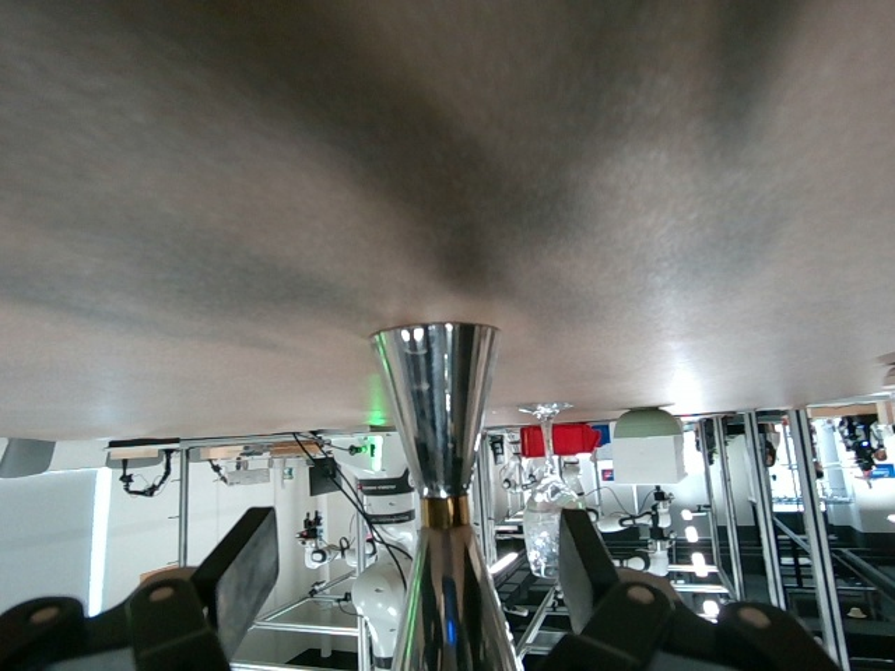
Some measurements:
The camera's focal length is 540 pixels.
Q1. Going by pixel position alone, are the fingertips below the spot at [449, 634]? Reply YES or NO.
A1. NO

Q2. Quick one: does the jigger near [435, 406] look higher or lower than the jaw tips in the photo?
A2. higher

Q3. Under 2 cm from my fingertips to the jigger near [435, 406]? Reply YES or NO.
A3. NO

